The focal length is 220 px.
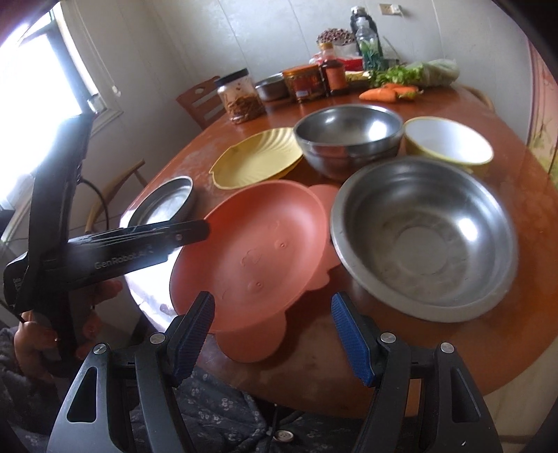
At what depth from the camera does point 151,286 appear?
223 mm

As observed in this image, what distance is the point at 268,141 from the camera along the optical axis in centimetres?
33.1

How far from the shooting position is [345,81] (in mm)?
413

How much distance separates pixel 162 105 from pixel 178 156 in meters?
0.959

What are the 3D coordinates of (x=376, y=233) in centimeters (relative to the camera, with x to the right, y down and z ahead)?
(8.5, -0.4, 16.6)

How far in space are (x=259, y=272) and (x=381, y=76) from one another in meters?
0.562

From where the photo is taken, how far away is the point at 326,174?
21.5 centimetres

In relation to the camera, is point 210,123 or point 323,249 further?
point 210,123

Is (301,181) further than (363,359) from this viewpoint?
Yes

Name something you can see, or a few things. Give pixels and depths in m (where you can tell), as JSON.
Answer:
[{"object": "large steel bowl", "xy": [422, 237], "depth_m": 0.152}, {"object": "deep steel bowl", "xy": [349, 139]}]

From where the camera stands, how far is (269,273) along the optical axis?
0.557 ft

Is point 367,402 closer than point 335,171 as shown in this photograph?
Yes

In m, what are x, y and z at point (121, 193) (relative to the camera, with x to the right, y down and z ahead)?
(-0.805, -0.238, 0.906)

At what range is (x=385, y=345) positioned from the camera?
0.068 metres

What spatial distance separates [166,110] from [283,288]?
4.801ft

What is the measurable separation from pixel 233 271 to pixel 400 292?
0.136 meters

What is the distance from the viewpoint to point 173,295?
0.150 m

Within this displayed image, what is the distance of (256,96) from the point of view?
0.468 meters
